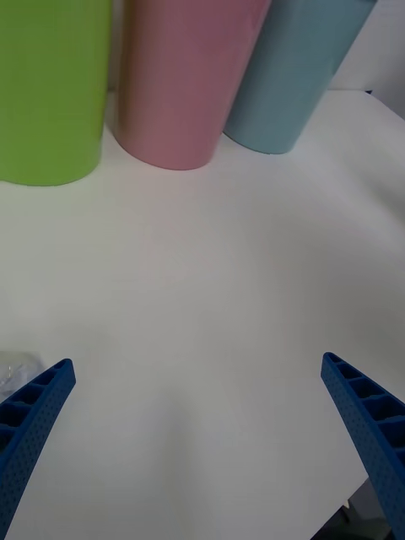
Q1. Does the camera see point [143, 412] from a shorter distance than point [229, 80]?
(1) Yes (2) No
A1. (1) Yes

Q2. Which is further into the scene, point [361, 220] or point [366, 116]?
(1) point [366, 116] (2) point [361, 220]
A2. (1) point [366, 116]

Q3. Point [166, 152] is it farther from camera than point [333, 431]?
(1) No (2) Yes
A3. (2) Yes

